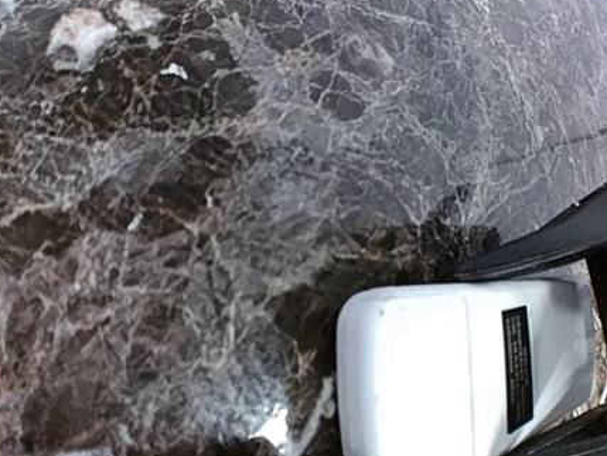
> camera to pixel (184,29) distance pls
(A) 4 inches
(B) 2 inches
(C) 1 inch
(D) 3 inches
(A) 4 inches
> Is pixel (469,70) nearer the camera than pixel (71,98) is?
(A) No
(B) Yes
(A) No
> i need the depth for pixel (484,426)
(A) 9 inches
(B) 5 inches
(B) 5 inches
